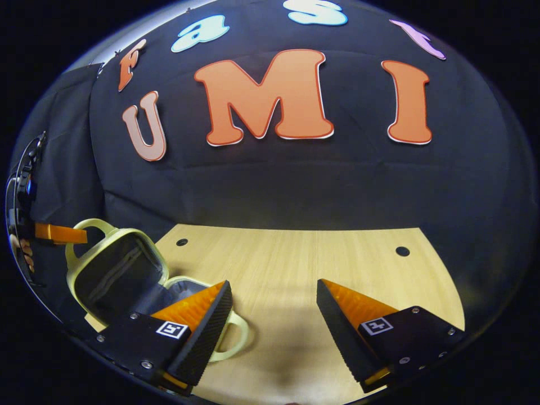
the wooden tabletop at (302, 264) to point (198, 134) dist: 22 in
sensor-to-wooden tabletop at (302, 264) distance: 20 in
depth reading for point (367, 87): 13 in
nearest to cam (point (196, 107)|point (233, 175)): Point (196, 107)
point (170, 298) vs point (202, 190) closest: Point (170, 298)
